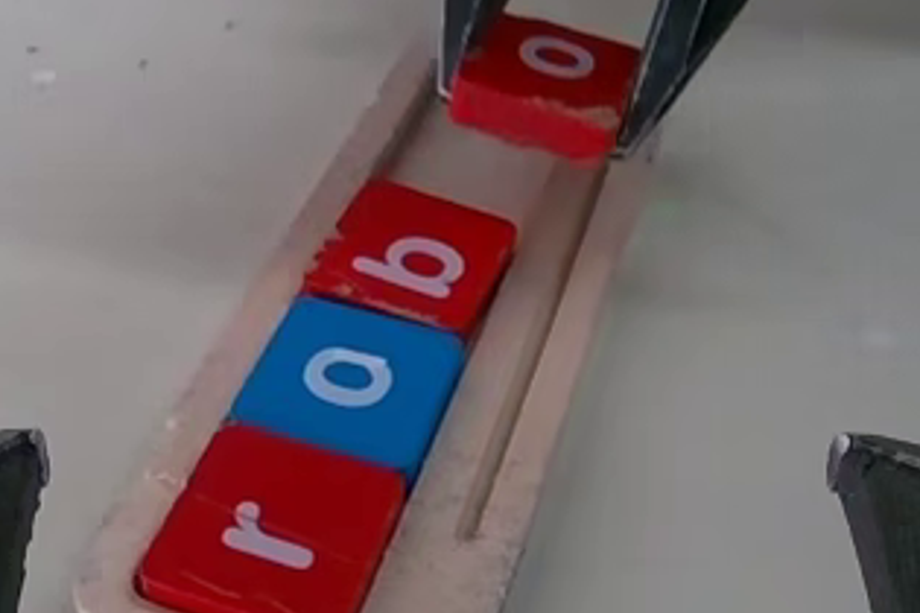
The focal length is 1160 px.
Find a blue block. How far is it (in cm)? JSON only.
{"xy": [357, 383], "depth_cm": 18.8}
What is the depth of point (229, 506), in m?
0.171
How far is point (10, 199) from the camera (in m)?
0.233
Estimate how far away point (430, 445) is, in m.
0.183
